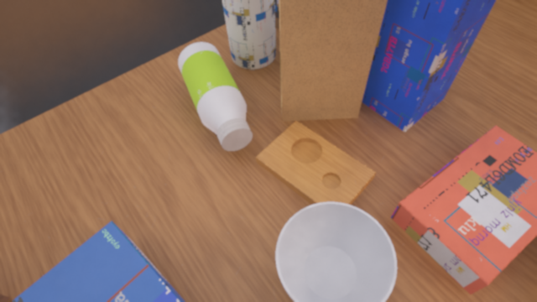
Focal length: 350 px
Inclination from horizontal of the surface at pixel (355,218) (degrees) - 74°
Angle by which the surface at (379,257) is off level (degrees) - 65°
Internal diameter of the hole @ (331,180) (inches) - 0.7in
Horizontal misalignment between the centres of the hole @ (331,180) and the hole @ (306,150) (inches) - 1.5in
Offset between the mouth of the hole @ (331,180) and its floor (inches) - 0.2in
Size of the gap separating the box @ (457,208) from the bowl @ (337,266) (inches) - 1.3in
